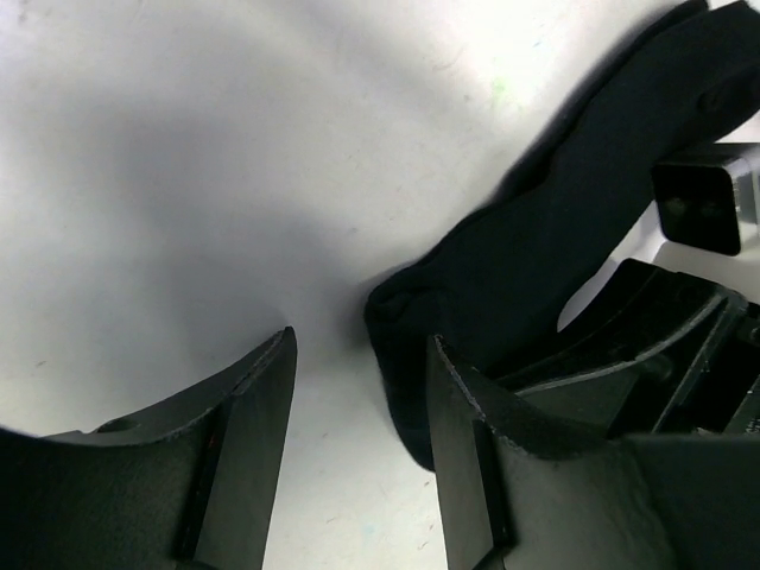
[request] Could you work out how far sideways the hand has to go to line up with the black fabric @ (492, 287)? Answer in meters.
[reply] About 0.052 m to the right.
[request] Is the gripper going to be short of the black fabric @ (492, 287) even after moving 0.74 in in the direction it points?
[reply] yes
